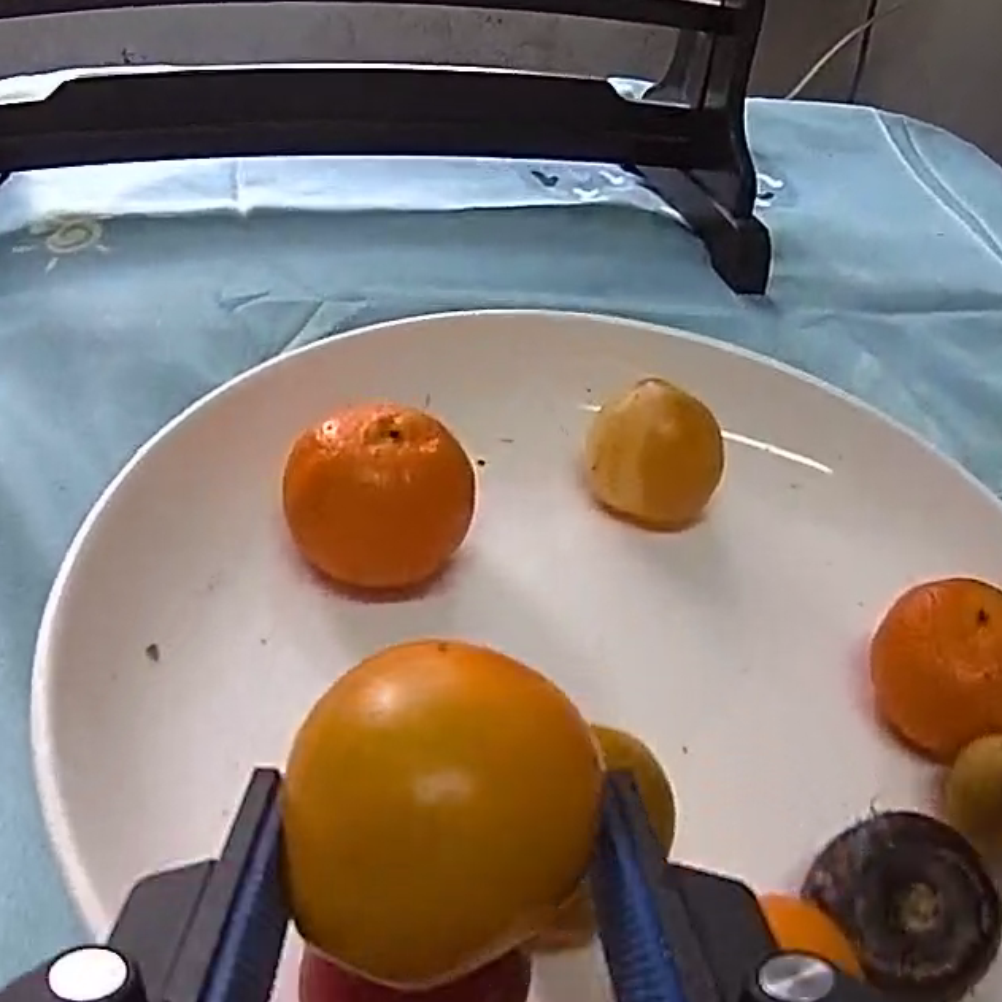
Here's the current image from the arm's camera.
The large orange at pixel [380, 478] stays put; if you carried the dark fruit at pixel [901, 880] there, would you move it right or left across the image?
Answer: left
is the large orange at pixel [380, 478] down or up from the white oval plate at pixel [186, 650] in the photo? one word answer
Answer: up
Which direction, right or left, would a robot push the dark fruit at pixel [901, 880] to get it to the white oval plate at pixel [186, 650]?
Answer: left
Estimate the width of the large orange at pixel [380, 478]: is it below 70 mm?
Answer: yes
In the displayed image, does the white oval plate at pixel [186, 650] lie down or up relative to the dark fruit at pixel [901, 880]?
Answer: up
